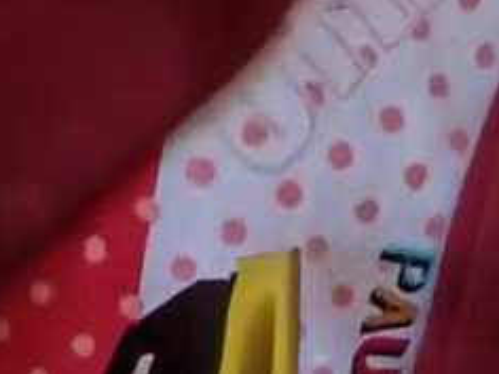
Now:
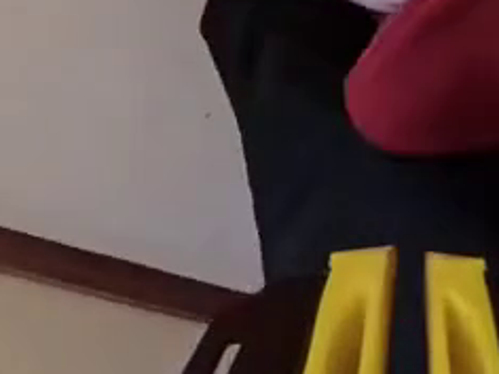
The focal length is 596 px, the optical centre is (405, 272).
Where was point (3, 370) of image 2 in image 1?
out of view
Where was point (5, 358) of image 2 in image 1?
out of view
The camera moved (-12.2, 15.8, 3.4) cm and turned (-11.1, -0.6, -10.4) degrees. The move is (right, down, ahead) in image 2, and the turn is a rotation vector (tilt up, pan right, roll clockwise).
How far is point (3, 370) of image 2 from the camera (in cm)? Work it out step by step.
In image 1: out of view, so can't triangulate
Depth: about 69.6 cm
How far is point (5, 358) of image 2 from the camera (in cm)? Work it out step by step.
In image 1: out of view, so can't triangulate
Depth: about 71.3 cm
